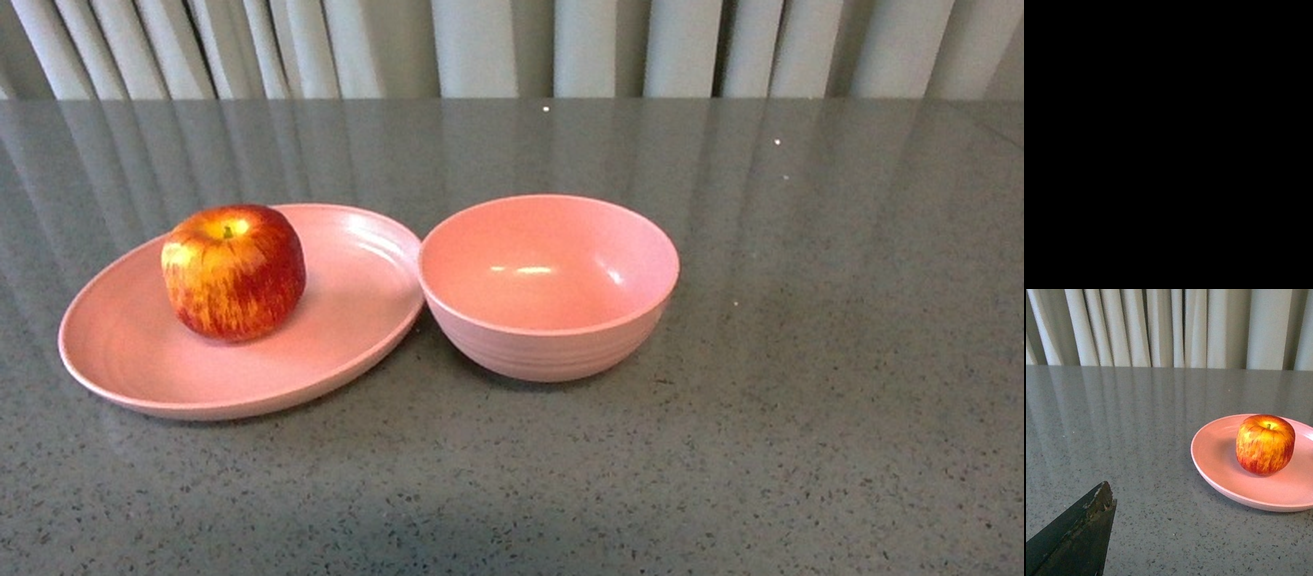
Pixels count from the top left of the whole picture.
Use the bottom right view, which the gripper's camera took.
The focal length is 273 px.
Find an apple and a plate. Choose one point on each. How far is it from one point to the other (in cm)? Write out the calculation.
Apple: at (1265, 443), depth ≈ 29.9 cm
Plate: at (1306, 486), depth ≈ 32.0 cm
Offset in the image plane ≈ 7.5 cm
Depth offset = 32.0 − 29.9 = 2.1 cm
Distance = √(offset in the image plane² + depth offset²) = √(7.5² + 2.1²) = 7.8 cm
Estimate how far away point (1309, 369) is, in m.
0.72
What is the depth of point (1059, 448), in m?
0.39
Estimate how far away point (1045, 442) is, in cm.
40.8
